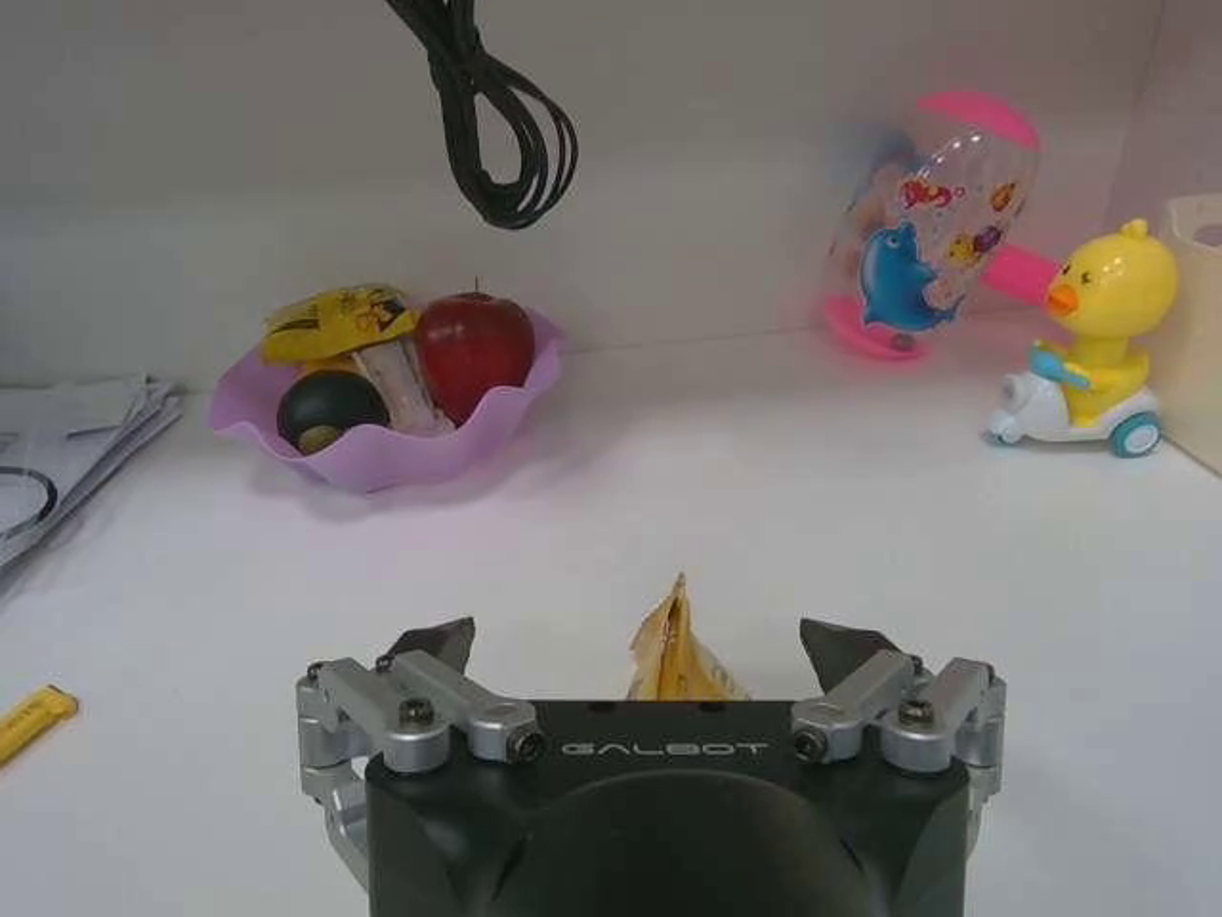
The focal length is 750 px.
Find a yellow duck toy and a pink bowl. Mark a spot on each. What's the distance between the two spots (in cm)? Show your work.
Yellow duck toy: at (1114, 291), depth ~ 37.9 cm
Pink bowl: at (371, 457), depth ~ 40.4 cm
Gap in the image plane ~ 39.5 cm
Depth gap = 40.4 - 37.9 = 2.5 cm
Straight-line distance = sqrt(gap in the image plane**2 + depth gap**2) = sqrt(39.5**2 + 2.5**2) = 39.6 cm
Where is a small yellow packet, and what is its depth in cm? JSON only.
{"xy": [340, 319], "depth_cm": 46.8}
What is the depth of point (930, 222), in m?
0.463
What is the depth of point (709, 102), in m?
0.507
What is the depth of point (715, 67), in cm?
49.6
